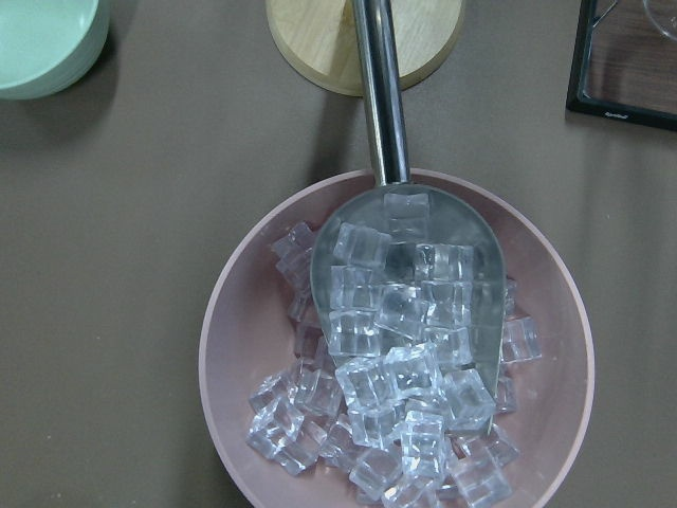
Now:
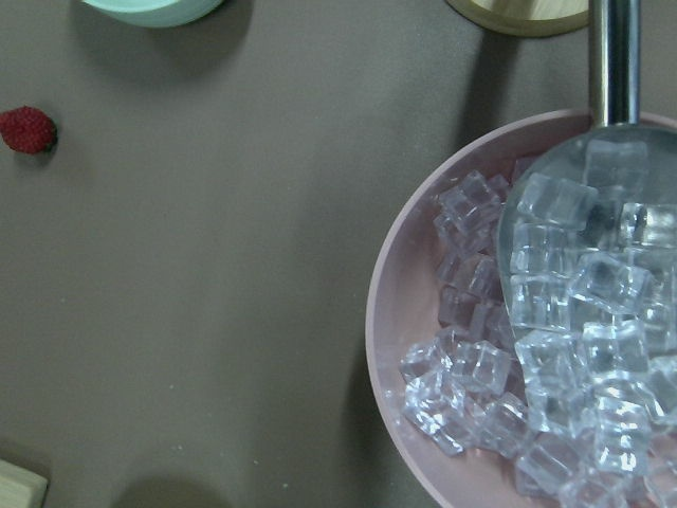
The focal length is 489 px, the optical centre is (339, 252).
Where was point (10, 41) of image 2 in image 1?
out of view
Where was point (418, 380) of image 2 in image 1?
[265, 410]
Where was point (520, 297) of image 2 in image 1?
[340, 330]
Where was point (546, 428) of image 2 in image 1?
[367, 442]
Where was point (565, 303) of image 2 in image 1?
[373, 332]
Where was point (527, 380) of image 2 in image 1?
[348, 402]
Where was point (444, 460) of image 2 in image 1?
[289, 482]
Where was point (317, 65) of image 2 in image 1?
[180, 125]
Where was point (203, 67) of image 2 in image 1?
[72, 130]
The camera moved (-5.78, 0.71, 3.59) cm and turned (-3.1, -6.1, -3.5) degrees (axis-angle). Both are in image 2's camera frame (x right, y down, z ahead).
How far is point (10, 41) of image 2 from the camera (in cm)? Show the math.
In image 1: out of view, so can't triangulate
Depth by eye ≈ 35.3 cm
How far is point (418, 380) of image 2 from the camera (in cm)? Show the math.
In image 1: (265, 410)
Lens distortion: small
With the camera's turn undone = (265, 410) rotated by (3.1, 6.1, 3.5) degrees = (310, 377)
Parallax in x = 310 - 418 = -108 px
Pixels from centre = 310 - 339 = -29 px
Depth = (focal length × move right - pixels from centre × move ahead) / parallax = (489 × (-5.78) - (-29) × 3.59) / (-108) = (-2826.42 - (-104.11)) / (-108) = -2722.31 / (-108) = 25.2 cm
